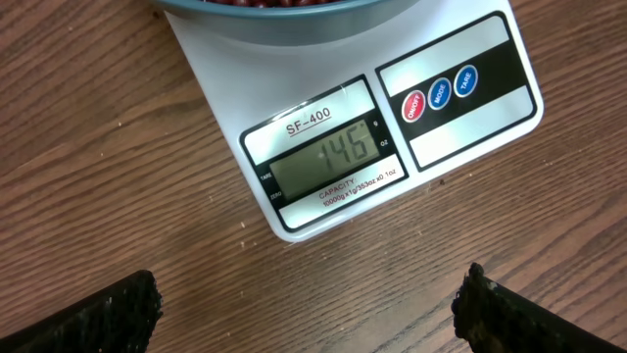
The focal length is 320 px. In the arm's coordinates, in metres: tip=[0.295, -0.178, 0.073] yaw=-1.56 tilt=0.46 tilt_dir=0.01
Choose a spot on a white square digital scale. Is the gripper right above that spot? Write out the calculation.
White square digital scale: at (442, 147)
Spot straight below the gripper: (313, 239)
Offset right in the picture ≈ 0.066 m
Offset up in the picture ≈ 0.050 m
Picture right, in the arm's axes = (cos(yaw), sin(yaw)) = (cos(-1.56), sin(-1.56)) = (0.011, -1.000)
Picture up, in the arm's axes = (-sin(yaw), cos(yaw)) = (1.000, 0.011)
Move = offset right · picture right + offset up · picture up = 0.066 · (0.011, -1.000) + 0.050 · (1.000, 0.011) = (0.051, -0.065) m
Target = tip + move = (0.295, -0.178) + (0.051, -0.065) = (0.346, -0.243) m
Distance to move = √(0.051² + (-0.065)²) = 0.083 m
Lined up (within 0.02 m)? 0.083 ≥ 0.02, so no
